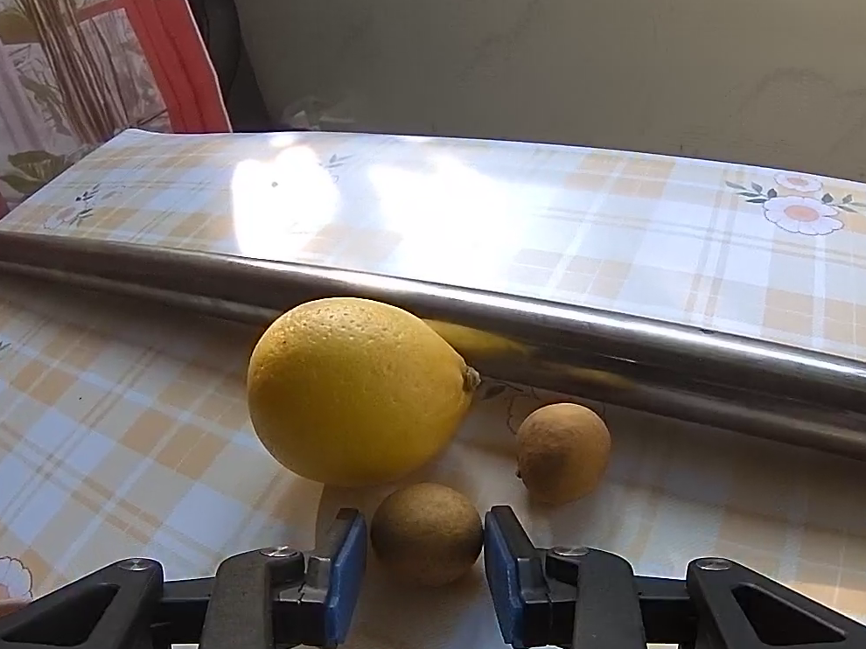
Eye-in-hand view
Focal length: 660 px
<question>For this image, determine the depth of the long metal pole.</question>
<answer>16.9 centimetres</answer>
<question>Let me know the depth of the small brown fruit at 562,443.</question>
<answer>17.0 centimetres</answer>
<question>Depth of the lemon at 357,391 from the viewer?</question>
<answer>16.6 centimetres</answer>
<question>How wide do my fingers need to spread to hold the lemon at 357,391?</question>
<answer>6.0 centimetres</answer>
<question>Looking at the picture, what's the actual width of the small brown fruit at 562,443?</question>
<answer>2.5 centimetres</answer>
